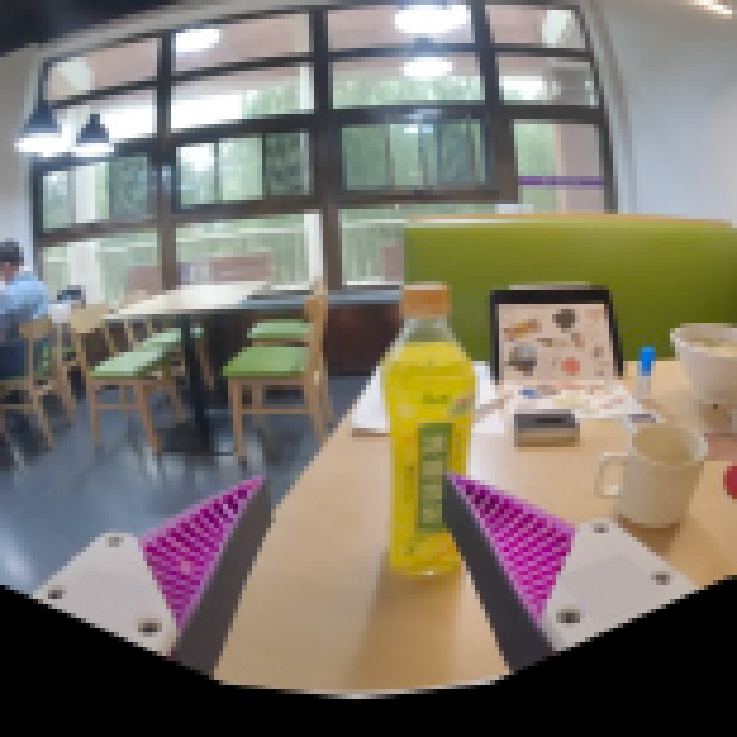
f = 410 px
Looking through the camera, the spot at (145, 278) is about 3.152 m away.
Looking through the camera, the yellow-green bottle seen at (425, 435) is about 0.256 m away.
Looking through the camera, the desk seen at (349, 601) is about 0.286 m away.
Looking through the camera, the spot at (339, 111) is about 2.742 m away.
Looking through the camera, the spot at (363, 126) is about 2.790 m away.
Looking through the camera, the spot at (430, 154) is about 2.847 m away.
